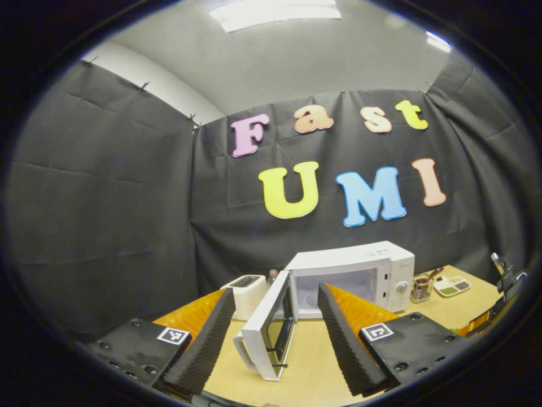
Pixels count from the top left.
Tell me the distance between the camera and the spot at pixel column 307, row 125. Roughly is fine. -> I'd say 1.06 meters.
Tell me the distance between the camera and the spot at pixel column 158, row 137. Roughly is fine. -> I'd say 0.97 meters.
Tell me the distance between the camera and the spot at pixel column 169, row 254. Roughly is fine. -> I'd say 0.88 meters.
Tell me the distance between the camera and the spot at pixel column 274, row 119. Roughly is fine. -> I'd say 1.16 meters.
